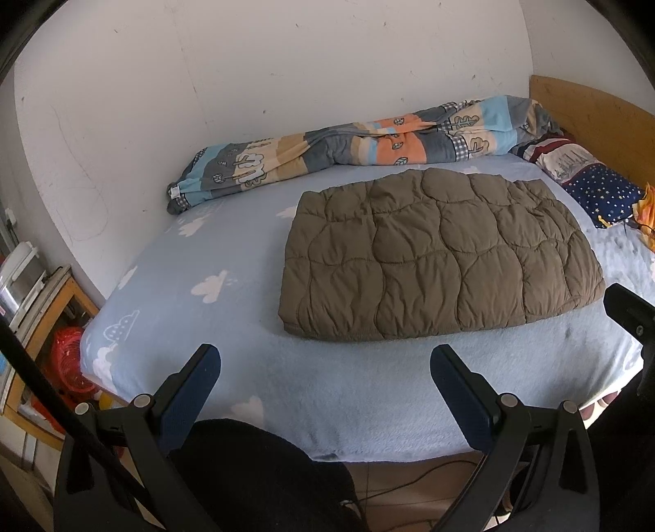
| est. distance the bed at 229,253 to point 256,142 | 730mm |
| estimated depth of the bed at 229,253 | 572mm |
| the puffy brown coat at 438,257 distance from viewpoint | 285mm |
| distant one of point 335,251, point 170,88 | point 170,88 |
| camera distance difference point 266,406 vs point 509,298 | 49mm |
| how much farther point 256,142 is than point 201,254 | 427mm |
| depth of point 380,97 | 1016mm |
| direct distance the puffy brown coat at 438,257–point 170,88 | 1363mm |
